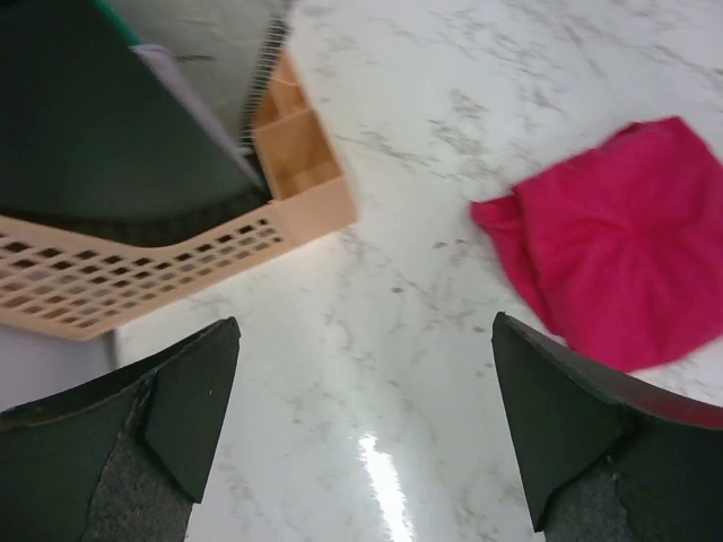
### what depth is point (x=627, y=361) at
Along the camera's viewing axis, point (x=627, y=361) is 36.7 centimetres out.

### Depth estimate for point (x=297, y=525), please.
Point (x=297, y=525) is at a depth of 37.9 centimetres.

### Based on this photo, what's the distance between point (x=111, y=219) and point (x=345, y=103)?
A straight line from point (x=111, y=219) to point (x=345, y=103) would be 29.6 centimetres long.

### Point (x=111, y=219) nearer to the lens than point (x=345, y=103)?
Yep

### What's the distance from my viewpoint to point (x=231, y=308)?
Point (x=231, y=308) is at a depth of 45.2 centimetres.

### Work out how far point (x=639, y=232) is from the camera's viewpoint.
Seen from the camera, point (x=639, y=232) lies at a depth of 40.0 centimetres.

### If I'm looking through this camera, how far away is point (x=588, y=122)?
Point (x=588, y=122) has a depth from the camera of 46.8 centimetres.

